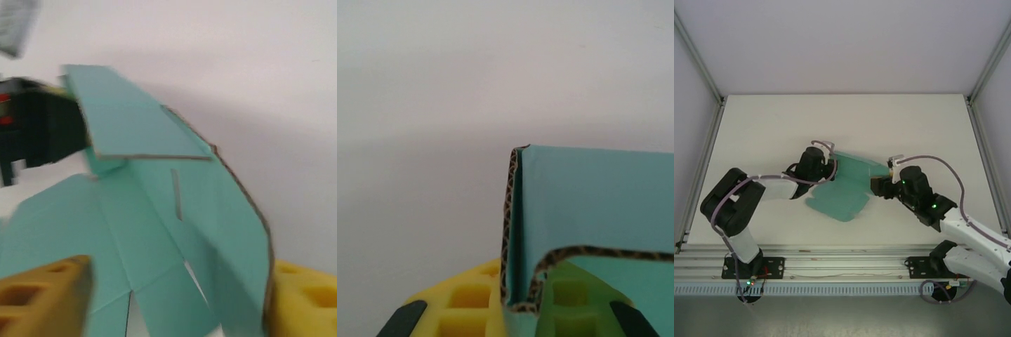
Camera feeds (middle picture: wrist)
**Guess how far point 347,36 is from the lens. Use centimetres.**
Around 19.6 cm.

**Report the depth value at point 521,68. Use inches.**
Around 8.9 in.

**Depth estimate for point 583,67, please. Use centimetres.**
Around 24.6 cm.

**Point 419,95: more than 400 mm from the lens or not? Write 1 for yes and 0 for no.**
0

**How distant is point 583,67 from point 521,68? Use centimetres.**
Around 6.2 cm.

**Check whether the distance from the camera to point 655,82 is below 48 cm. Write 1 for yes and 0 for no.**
1

